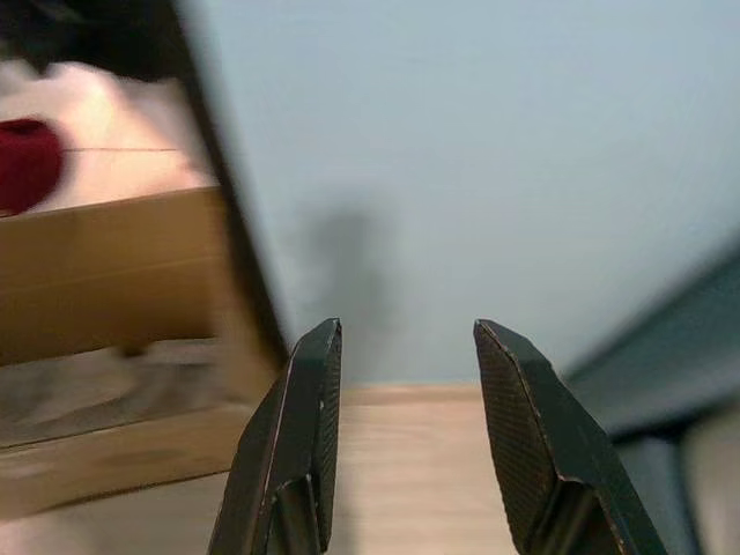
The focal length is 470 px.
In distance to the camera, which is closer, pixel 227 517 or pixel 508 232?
pixel 227 517

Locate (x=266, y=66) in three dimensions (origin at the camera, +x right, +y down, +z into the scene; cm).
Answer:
(-5.2, -10.3, 23.5)

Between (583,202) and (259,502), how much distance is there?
0.345 m

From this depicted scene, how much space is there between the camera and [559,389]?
0.264ft

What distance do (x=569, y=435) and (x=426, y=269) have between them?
358 mm

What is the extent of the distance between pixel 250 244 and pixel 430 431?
0.531 metres

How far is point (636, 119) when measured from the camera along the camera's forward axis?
10.98 inches

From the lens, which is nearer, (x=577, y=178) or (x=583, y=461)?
(x=583, y=461)

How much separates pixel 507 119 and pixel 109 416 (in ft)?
1.879

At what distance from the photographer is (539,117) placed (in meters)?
0.274

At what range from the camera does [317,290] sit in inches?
17.86

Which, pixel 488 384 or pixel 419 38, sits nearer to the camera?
pixel 488 384

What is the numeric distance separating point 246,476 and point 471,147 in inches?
10.37

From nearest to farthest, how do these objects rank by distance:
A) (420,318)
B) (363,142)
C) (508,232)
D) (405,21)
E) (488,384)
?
(488,384) < (405,21) < (363,142) < (508,232) < (420,318)

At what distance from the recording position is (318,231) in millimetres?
367

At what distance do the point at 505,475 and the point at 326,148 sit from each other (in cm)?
23.6

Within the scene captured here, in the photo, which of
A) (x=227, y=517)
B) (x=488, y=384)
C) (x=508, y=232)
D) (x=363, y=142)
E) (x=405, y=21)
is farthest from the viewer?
(x=508, y=232)

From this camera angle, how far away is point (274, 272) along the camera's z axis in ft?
1.376

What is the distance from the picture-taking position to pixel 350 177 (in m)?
0.312

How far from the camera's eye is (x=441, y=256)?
1.333ft

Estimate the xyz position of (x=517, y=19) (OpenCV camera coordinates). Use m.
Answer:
(0.068, -0.118, 0.219)

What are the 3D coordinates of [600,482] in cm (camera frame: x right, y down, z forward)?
(3.2, 2.9, 6.5)

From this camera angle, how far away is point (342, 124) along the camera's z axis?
271mm
